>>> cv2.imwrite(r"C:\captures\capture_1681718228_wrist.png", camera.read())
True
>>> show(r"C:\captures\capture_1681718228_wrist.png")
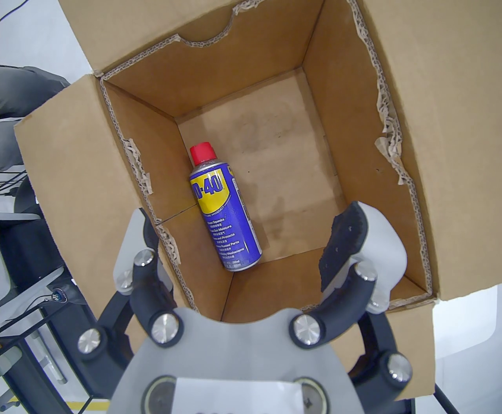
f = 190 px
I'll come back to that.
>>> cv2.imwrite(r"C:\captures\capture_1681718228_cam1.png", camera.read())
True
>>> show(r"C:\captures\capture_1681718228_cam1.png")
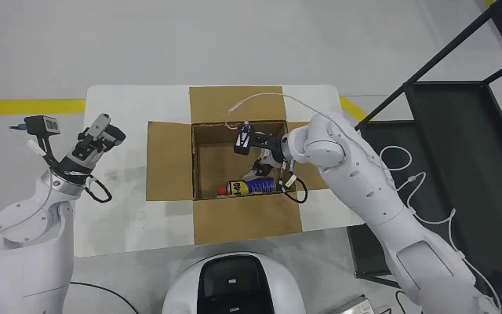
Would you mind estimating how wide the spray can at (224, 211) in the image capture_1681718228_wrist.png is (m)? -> The spray can at (224, 211) in the image capture_1681718228_wrist.png: about 0.061 metres.
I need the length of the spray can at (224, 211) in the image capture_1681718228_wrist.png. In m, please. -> 0.192 metres.
